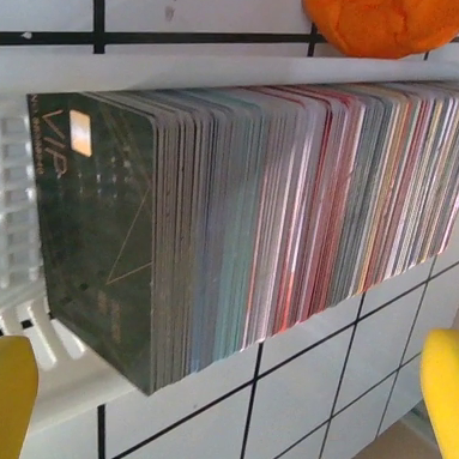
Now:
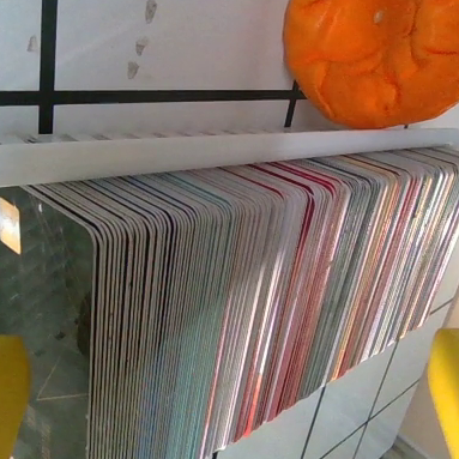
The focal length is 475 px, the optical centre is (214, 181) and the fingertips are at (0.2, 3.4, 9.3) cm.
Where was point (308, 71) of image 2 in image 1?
[324, 11]
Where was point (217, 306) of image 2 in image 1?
[253, 196]
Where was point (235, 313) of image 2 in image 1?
[268, 206]
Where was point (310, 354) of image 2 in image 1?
[337, 260]
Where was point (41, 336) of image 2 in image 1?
[110, 225]
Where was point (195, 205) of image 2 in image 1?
[232, 107]
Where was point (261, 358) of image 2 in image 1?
[293, 256]
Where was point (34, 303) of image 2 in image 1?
[104, 197]
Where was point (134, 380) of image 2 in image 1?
[187, 256]
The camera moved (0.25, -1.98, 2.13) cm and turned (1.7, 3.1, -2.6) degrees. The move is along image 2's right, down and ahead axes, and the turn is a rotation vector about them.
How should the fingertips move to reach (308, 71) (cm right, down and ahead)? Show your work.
In image 1: (324, 11)
Lens distortion: small
Without the rotation = (324, 11) rotated by (-1.7, -3.1, 2.6) degrees = (303, 33)
Disparity in y = 33 − 71 = -38 px
Pixels from centre = 33 − 181 = -148 px
Depth = (focal length × move down − pixels from centre × move ahead) / disparity = (475 × (-1.98) − (-148) × 2.13) / (-38) = (-940.5 − (-315.24)) / (-38) = -625.26 / (-38) = 16.5 cm
Right of the camera = (x − centre x) × depth / focal length = (308 − 214) × 16.5 / 475 = 3.3 cm
Down from the camera = (y − centre y) × depth / focal length = (71 − 181) × 16.5 / 475 = -3.8 cm
From the fingertips = (right, down, depth) − fingertips = (3.3, -3.8, 16.5) − (0.2, 3.4, 9.3) = (3.1, -7.2, 7.2) cm
If I closed now, would that point be between the fingertips? no
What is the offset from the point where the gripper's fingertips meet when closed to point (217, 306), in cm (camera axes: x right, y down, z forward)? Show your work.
In image 1: (253, 196)
Lens distortion: small
Without the rotation = (253, 196) rotated by (-1.7, -3.1, 2.6) degrees = (226, 211)
Disparity in y = 211 − 306 = -95 px
Pixels from centre = 211 − 181 = 30 px
Depth = (focal length × move down − pixels from centre × move ahead) / disparity = (475 × (-1.98) − 30 × 2.13) / (-95) = (-940.5 − 63.9) / (-95) = -1004.4 / (-95) = 10.6 cm
Right of the camera = (x − centre x) × depth / focal length = (217 − 214) × 10.6 / 475 = 0.1 cm
Down from the camera = (y − centre y) × depth / focal length = (306 − 181) × 10.6 / 475 = 2.8 cm
From the fingertips = (right, down, depth) − fingertips = (0.1, 2.8, 10.6) − (0.2, 3.4, 9.3) = (-0.1, -0.6, 1.3) cm
If I closed now, would that point be between the fingertips? maybe
